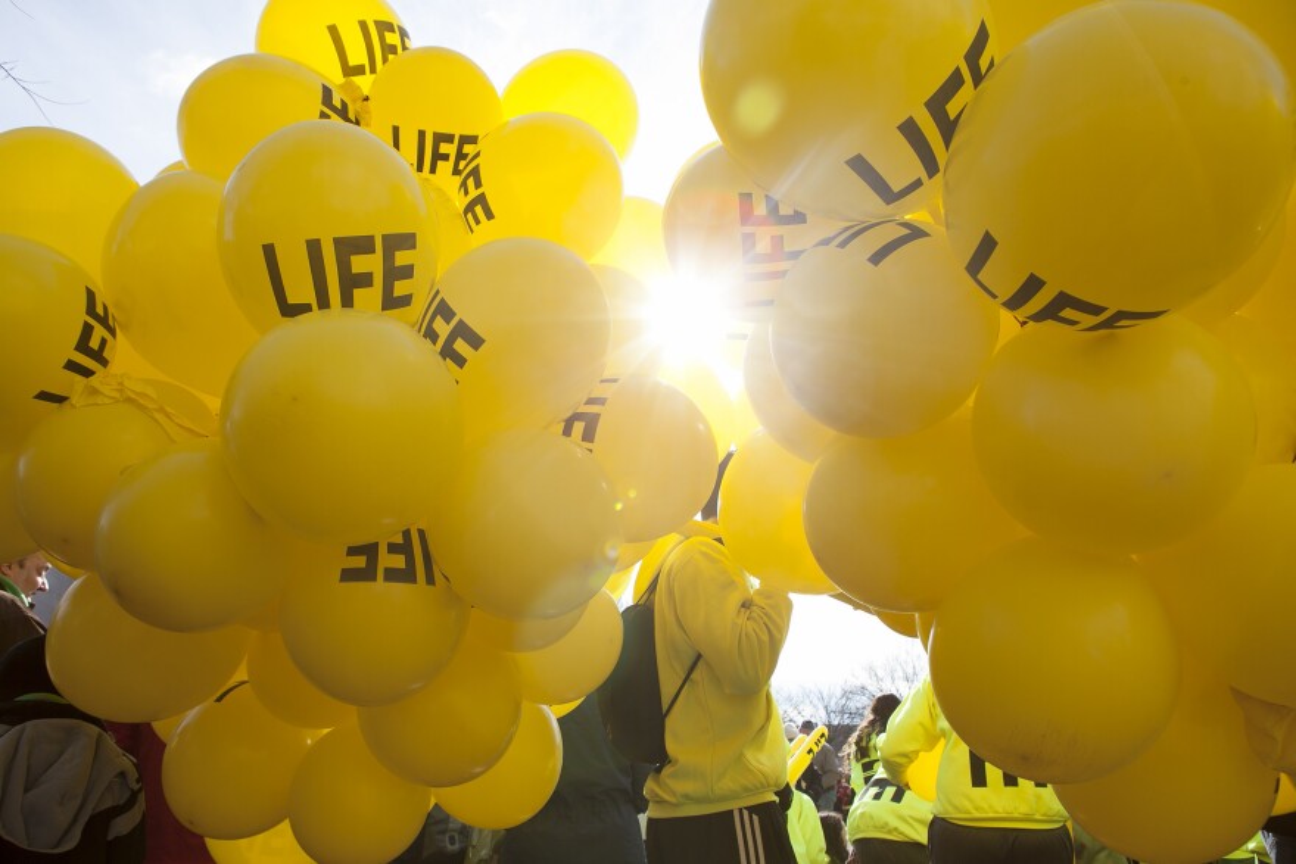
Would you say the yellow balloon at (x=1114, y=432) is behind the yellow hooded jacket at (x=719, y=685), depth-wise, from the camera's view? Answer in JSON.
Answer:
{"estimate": false}
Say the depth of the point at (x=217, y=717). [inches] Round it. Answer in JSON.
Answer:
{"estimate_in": 63}
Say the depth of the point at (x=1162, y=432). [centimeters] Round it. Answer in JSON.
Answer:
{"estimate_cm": 106}
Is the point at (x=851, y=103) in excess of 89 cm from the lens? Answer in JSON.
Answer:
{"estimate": true}
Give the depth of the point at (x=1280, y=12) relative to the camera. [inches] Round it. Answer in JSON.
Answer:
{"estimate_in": 46}
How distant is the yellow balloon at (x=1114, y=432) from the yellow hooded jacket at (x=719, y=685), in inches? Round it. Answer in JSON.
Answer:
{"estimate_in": 49}
